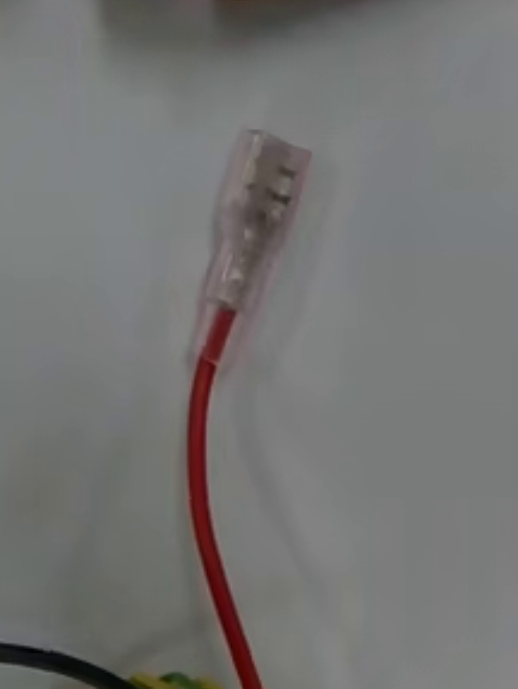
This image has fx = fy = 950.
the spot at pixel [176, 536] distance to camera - 11 centimetres
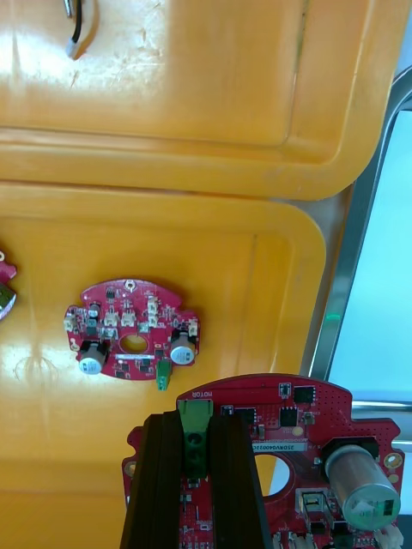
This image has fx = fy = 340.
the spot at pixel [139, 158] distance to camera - 14 centimetres
